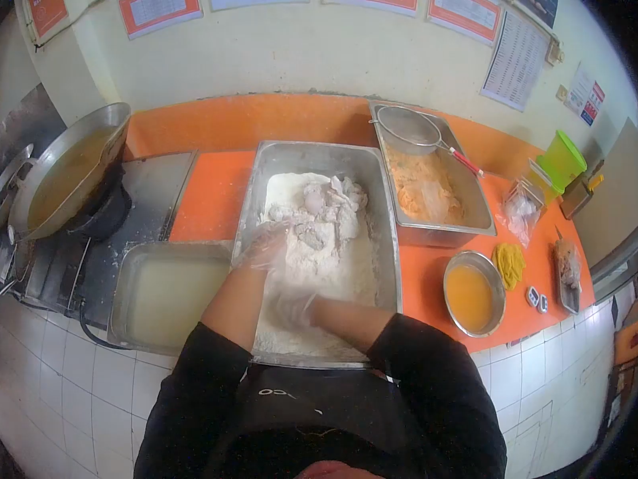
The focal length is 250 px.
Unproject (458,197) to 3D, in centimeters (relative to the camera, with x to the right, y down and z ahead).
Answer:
(47.5, -13.9, 72.5)

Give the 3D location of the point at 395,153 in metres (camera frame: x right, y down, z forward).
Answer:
(0.280, -0.304, 0.816)

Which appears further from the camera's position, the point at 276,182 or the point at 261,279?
the point at 276,182

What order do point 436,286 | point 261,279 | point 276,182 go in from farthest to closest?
point 276,182
point 436,286
point 261,279

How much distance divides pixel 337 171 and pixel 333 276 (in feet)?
0.967

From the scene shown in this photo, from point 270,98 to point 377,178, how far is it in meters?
0.518

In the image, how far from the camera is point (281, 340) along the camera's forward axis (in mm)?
475

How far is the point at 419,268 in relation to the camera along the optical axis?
659 mm

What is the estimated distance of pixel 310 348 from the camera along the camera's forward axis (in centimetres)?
47.3

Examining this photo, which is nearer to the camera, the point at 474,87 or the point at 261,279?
the point at 261,279

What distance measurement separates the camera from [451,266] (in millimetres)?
564

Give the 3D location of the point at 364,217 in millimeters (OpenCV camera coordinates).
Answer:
(127, -61, 665)

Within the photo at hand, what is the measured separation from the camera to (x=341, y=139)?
0.963 m

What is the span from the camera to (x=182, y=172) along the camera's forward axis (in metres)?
0.710

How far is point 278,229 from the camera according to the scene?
1.451 feet

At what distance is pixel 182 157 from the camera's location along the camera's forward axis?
0.760 m

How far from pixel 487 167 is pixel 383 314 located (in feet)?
3.102

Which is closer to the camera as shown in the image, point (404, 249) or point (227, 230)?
point (227, 230)

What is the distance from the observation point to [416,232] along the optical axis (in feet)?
1.998

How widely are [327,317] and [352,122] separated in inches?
30.94

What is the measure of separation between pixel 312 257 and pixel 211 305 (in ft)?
0.977

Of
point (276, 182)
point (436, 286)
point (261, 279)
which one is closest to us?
point (261, 279)

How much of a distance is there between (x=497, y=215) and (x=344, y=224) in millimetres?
623
